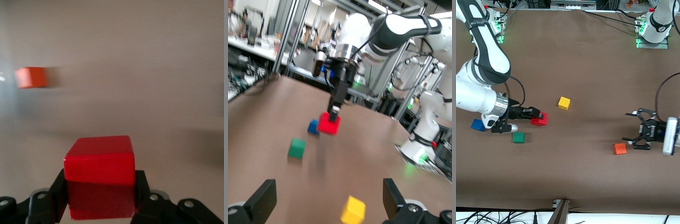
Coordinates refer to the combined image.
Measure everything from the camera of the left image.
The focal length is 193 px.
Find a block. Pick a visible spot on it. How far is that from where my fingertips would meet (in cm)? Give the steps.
Where the fingertips would meet: pixel (104, 180), depth ≈ 16.4 cm
Block: pixel (100, 177), depth ≈ 13.4 cm
Ahead = object depth − fingertip depth = 13.4 − 16.4 = -3.0 cm
Right of the fingertips ≈ -0.1 cm
Down from the fingertips ≈ -1.3 cm
Straight-line distance = √(ahead² + right² + down²) = √((-3.0)² + (-0.1)² + (-1.3)²) = 3.3 cm
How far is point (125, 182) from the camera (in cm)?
13.4
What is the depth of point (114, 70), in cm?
38.5
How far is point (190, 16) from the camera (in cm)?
29.0
